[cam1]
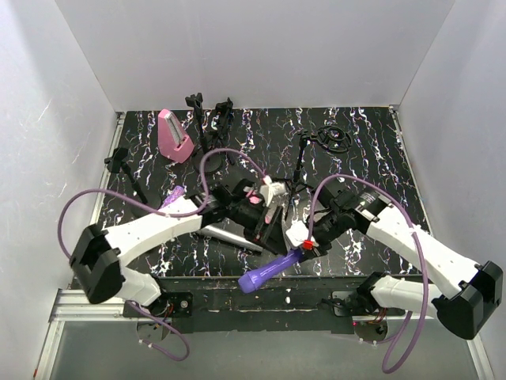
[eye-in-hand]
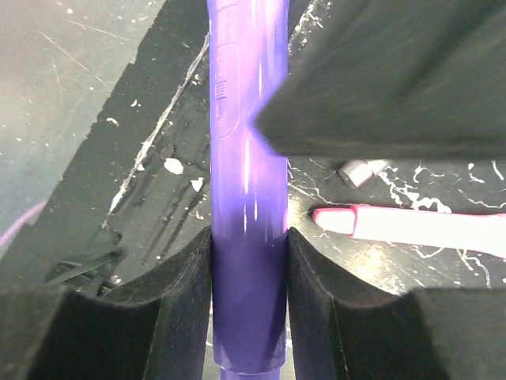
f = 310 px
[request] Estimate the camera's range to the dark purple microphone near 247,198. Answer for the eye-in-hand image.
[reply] 0.120 m
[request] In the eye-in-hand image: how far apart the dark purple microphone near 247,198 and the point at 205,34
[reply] 0.245 m
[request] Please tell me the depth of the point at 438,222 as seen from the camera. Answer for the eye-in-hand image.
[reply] 0.287 m
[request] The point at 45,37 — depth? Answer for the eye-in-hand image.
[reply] 0.290 m
